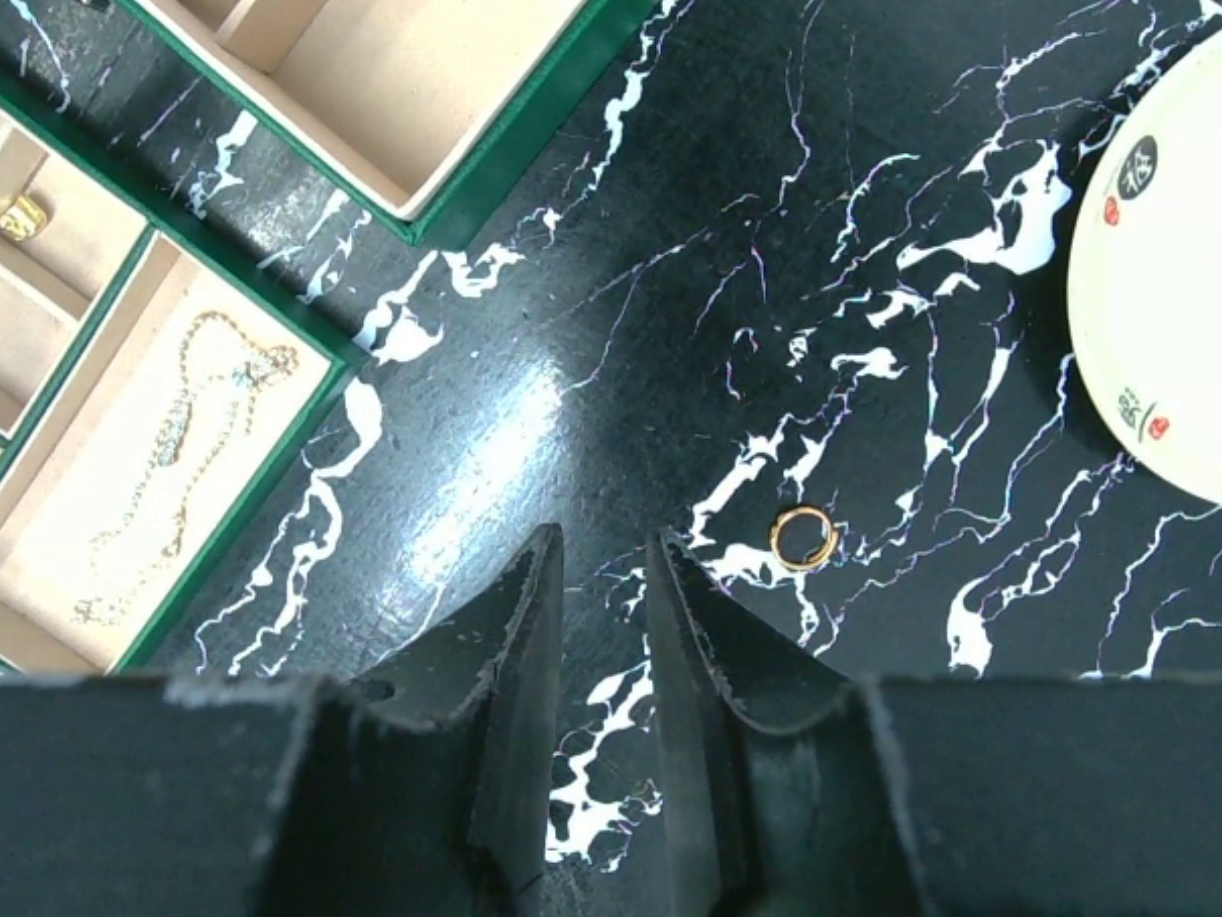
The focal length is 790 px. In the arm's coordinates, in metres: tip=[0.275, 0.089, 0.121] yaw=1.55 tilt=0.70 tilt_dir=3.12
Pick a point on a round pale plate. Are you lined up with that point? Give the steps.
Round pale plate: pixel (1158, 289)
Where the gripper would land if lowered vertically: (607, 442)
Error right in the picture ≈ 0.172 m
Error up in the picture ≈ 0.048 m
Picture right, in the arm's axes = (cos(yaw), sin(yaw)) = (cos(1.55), sin(1.55)) = (0.021, 1.000)
Picture up, in the arm's axes = (-sin(yaw), cos(yaw)) = (-1.000, 0.021)
Move = error right · picture right + error up · picture up = 0.172 · (0.021, 1.000) + 0.048 · (-1.000, 0.021) = (-0.044, 0.173) m
Target = tip + move = (0.275, 0.089) + (-0.044, 0.173) = (0.231, 0.262) m
Distance to move = √((-0.044)² + 0.173²) = 0.179 m
Lined up (within 0.02 m)? 0.179 ≥ 0.02, so no
